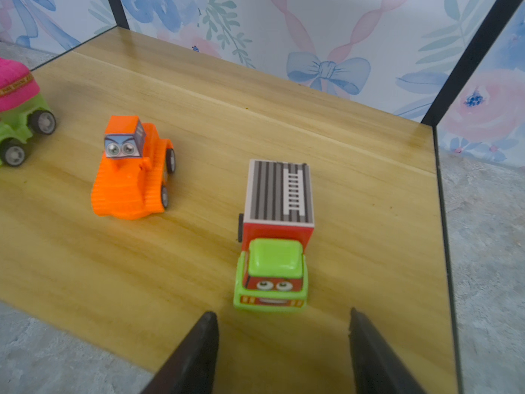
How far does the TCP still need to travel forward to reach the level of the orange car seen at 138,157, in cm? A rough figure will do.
Something like 5 cm.

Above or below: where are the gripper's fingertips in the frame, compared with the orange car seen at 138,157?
The gripper's fingertips appear below the orange car seen at 138,157 in the frame.

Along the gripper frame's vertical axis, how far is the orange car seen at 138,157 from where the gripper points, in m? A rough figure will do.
The TCP, moving up or down in the gripper's frame to center on the orange car seen at 138,157, needs to go 0.05 m up.

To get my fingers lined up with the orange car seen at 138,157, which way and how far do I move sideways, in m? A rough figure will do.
0.06 m to the left to line up with the orange car seen at 138,157.

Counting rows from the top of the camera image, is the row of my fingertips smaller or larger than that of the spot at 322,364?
The row number is smaller for the fingertips.

